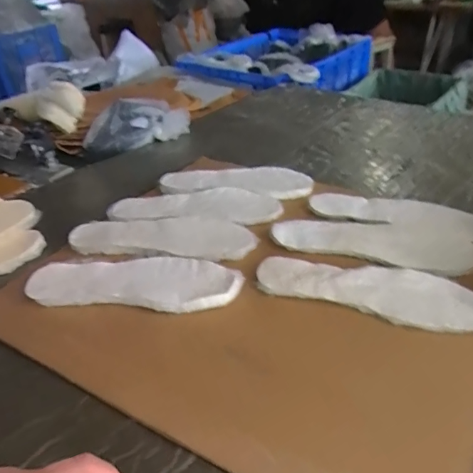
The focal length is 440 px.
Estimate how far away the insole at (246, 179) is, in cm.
81.3
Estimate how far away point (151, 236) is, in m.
0.68
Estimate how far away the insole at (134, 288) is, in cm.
60.4
